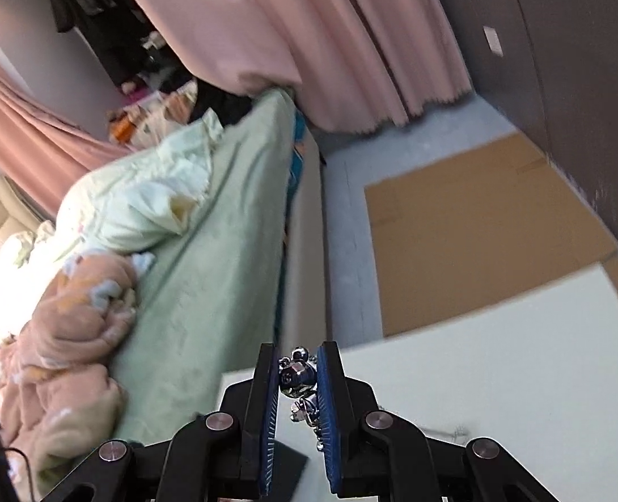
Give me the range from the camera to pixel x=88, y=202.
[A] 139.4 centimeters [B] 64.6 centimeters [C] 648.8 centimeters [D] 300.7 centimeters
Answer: A
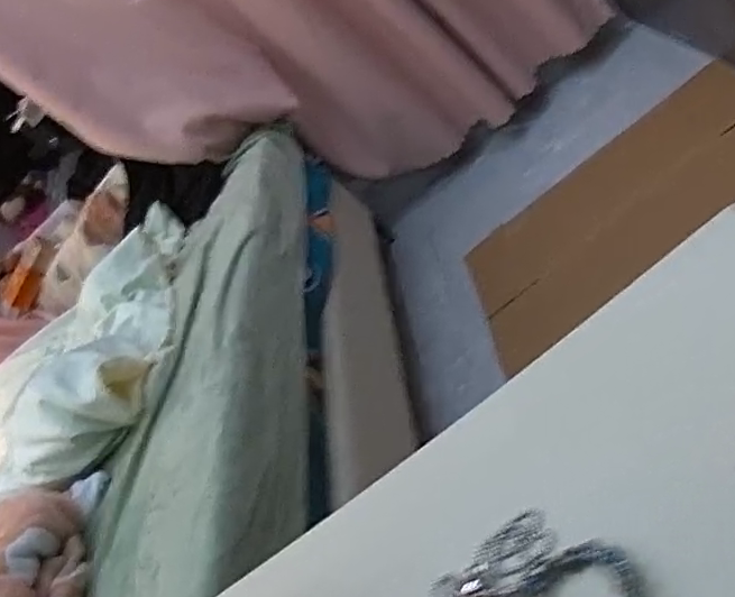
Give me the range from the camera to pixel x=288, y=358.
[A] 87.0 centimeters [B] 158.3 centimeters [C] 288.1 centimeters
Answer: A
